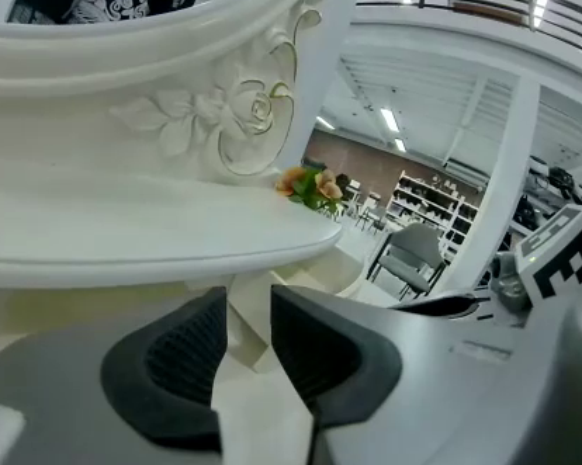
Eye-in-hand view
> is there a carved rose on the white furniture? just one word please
yes
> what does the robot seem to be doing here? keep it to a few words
approaching a white ornate piece of furniture
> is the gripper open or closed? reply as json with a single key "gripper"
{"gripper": "open"}
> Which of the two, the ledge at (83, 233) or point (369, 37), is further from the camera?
point (369, 37)
